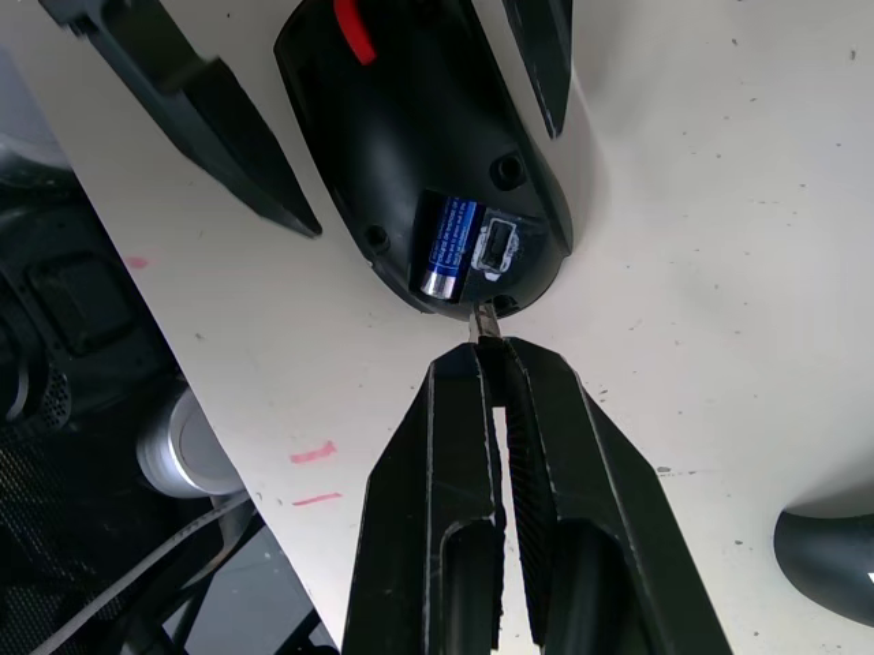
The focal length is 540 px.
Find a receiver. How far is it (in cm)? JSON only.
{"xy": [480, 324], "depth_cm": 13.4}
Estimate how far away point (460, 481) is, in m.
0.063
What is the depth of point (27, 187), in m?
0.324
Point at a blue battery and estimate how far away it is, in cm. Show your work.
Location: (448, 247)
Opposite edges: (438, 297), (465, 201)
Size in pixels = √((465 − 438)² + (297 − 201)²) = 100 px
Physical size ≈ 2.8 cm
Depth = focal length × physical size ÷ size in pixels = 540 × 2.8 ÷ 100 = 15.1 cm
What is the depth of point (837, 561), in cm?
16.8
